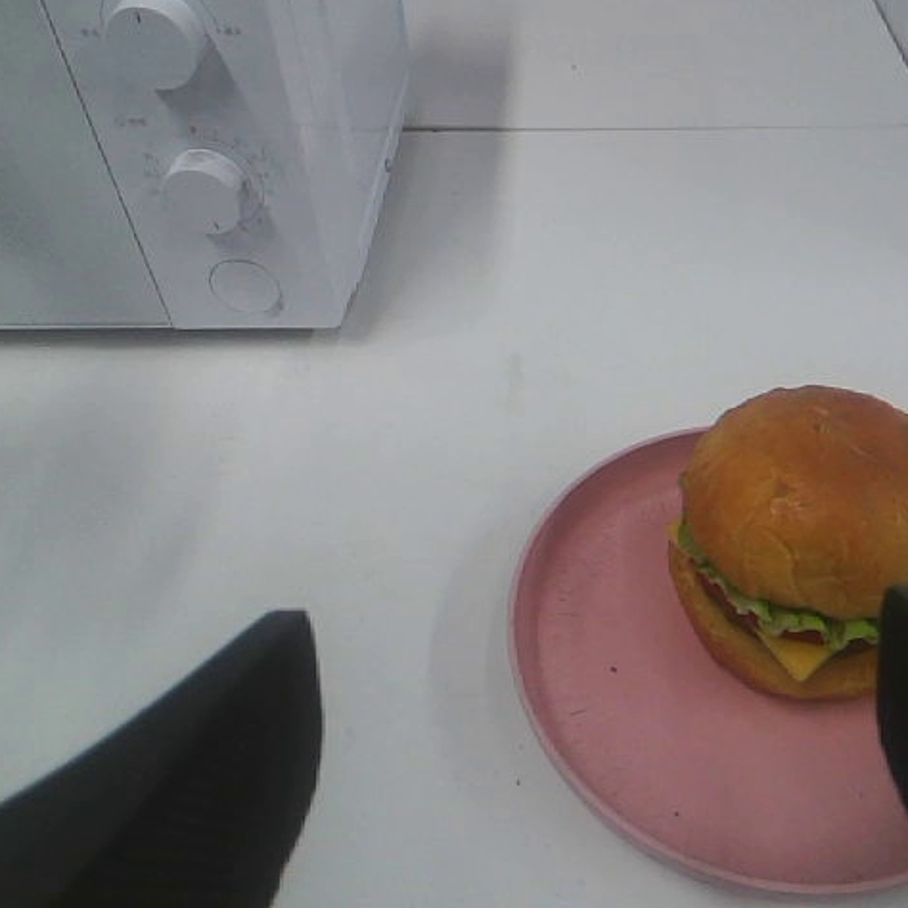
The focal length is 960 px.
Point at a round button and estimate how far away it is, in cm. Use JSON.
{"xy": [244, 284], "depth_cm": 49.9}
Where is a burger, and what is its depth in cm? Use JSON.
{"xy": [822, 504], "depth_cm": 33.3}
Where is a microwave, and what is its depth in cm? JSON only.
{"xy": [184, 146], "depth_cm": 44.0}
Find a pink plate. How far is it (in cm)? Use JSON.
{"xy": [759, 792], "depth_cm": 35.8}
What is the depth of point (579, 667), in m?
0.392
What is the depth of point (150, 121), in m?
0.431
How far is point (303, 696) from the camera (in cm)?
11.0
